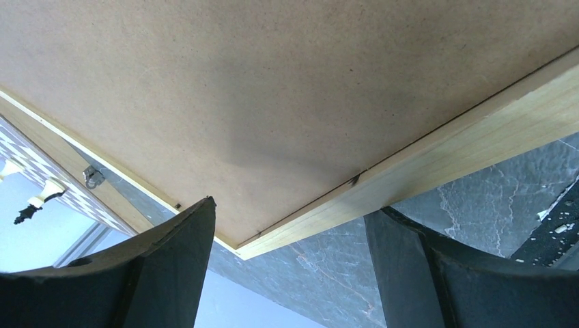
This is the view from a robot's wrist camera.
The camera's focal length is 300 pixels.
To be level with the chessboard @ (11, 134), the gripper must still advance 14.1 cm.
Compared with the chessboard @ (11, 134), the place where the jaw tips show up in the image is lower.
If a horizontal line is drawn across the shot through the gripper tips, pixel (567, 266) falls below it.
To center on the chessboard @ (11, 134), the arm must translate left.
